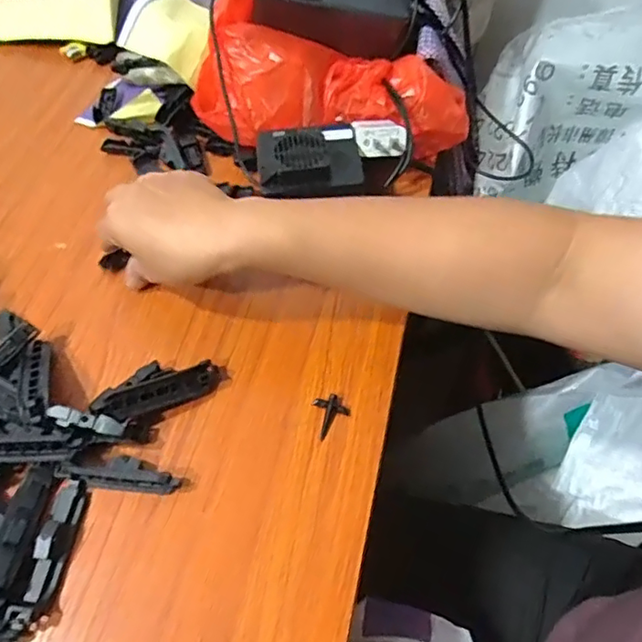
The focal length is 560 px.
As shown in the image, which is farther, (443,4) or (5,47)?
(5,47)

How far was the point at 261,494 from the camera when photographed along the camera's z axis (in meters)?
0.324

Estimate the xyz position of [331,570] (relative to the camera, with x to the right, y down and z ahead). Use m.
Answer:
(0.006, 0.134, 0.303)

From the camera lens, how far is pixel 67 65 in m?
0.575

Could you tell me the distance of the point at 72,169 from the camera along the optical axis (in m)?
0.488

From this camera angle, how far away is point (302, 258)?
318 millimetres

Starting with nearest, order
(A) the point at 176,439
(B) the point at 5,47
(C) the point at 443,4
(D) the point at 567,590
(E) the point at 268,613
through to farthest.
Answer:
(E) the point at 268,613
(A) the point at 176,439
(D) the point at 567,590
(C) the point at 443,4
(B) the point at 5,47

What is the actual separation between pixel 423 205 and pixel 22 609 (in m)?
0.301

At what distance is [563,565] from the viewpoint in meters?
0.457

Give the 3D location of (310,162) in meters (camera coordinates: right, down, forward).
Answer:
(-0.008, -0.114, 0.401)

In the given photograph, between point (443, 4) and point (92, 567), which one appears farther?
point (443, 4)

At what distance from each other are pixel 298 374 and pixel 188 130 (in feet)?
0.900

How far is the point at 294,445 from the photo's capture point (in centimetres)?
34.2

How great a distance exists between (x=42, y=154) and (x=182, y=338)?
10.07 inches

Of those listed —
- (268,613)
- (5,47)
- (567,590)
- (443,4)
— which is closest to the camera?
(268,613)

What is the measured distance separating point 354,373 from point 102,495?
0.559 ft

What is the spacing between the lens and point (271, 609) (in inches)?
11.49

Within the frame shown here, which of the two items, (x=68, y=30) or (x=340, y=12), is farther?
(x=68, y=30)

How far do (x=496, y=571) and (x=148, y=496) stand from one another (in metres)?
0.302

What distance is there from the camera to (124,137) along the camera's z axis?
495 mm

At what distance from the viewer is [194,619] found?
289 mm

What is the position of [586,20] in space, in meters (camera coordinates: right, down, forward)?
(0.271, -0.307, 0.578)

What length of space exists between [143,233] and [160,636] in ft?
0.728
